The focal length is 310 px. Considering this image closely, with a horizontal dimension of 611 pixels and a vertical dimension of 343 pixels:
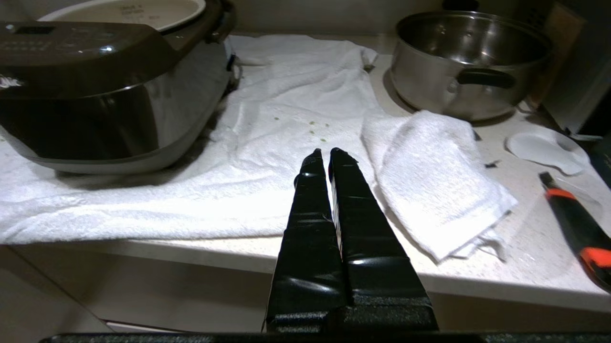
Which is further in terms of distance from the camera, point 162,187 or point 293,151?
point 293,151

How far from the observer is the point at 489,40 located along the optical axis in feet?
1.94

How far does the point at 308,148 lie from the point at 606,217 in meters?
0.40

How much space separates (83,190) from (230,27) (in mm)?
325

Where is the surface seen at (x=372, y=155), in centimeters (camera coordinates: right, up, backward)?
(9.9, 2.6, -44.7)

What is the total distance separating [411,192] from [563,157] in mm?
289

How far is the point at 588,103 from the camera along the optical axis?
44.2cm

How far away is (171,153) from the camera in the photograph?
0.40m

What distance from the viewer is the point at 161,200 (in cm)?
40.3

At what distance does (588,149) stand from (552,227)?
195mm

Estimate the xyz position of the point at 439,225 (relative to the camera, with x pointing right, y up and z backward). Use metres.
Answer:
(0.156, -0.060, -0.353)

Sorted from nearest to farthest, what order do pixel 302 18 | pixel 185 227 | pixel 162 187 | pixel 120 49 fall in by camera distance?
pixel 120 49, pixel 185 227, pixel 162 187, pixel 302 18

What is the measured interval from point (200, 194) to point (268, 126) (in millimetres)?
170

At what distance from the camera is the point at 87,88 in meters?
0.31

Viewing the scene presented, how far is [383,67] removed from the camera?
2.265ft

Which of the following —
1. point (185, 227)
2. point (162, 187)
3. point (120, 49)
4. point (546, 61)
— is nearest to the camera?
point (120, 49)

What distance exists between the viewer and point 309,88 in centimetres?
60.1

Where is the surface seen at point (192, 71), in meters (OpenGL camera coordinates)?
(-0.147, 0.134, -0.402)

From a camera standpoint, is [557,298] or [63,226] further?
[63,226]

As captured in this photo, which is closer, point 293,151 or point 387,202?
point 387,202

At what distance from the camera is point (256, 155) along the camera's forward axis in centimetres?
46.0

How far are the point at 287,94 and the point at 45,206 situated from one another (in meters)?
0.41

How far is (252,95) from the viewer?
0.57 m
